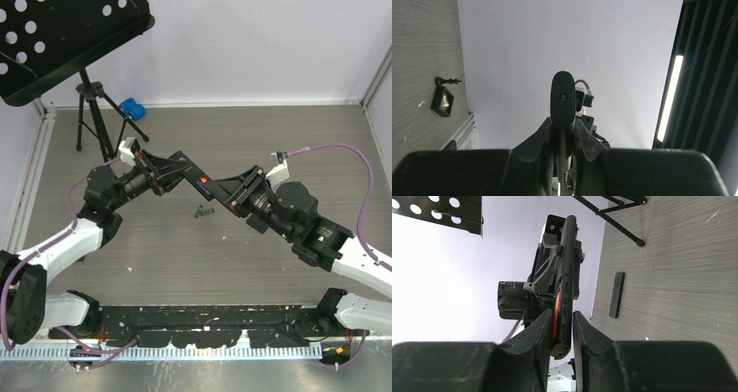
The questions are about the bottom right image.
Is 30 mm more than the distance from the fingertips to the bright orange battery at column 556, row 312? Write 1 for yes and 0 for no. 1
